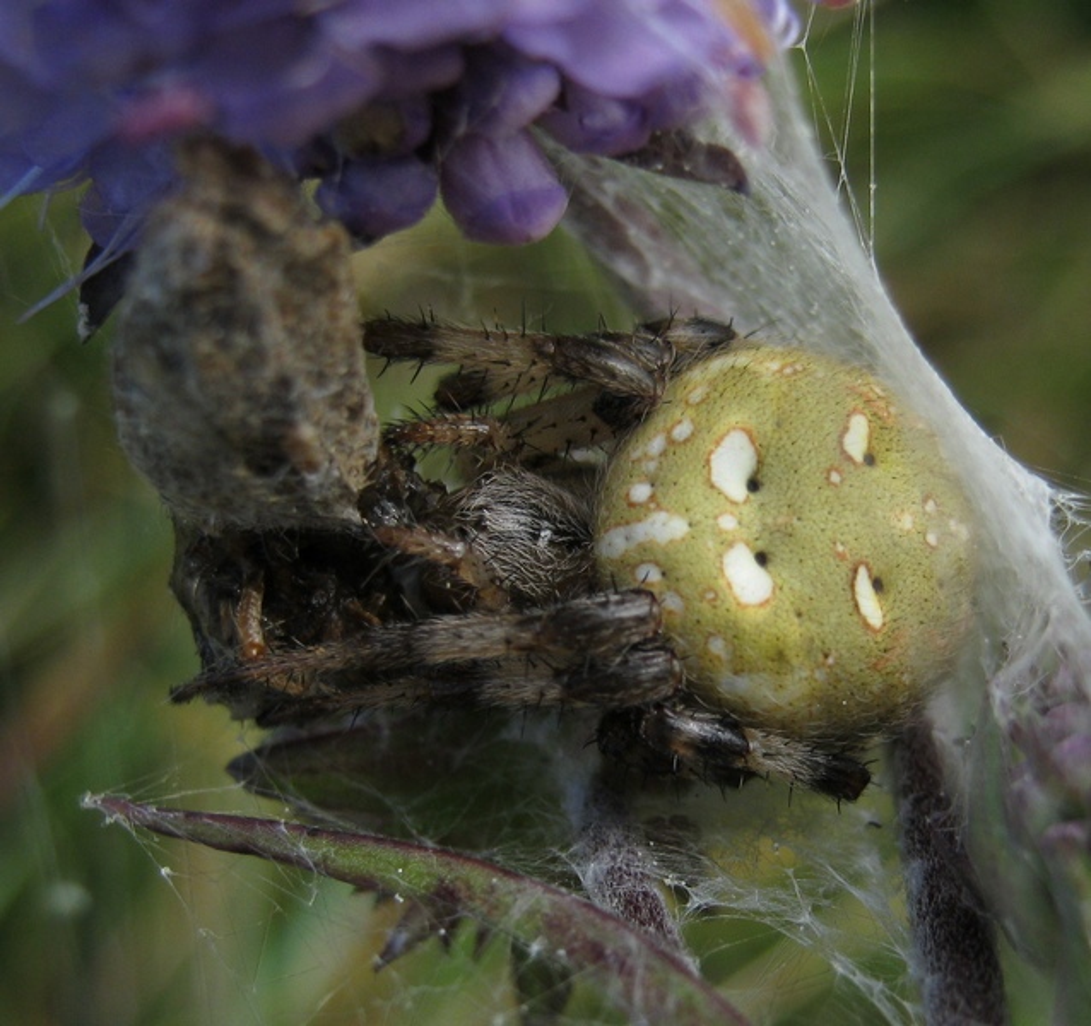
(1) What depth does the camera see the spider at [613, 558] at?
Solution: ~4.9 cm
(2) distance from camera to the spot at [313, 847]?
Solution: ~4.7 cm
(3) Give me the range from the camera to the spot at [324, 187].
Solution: ~4.3 cm
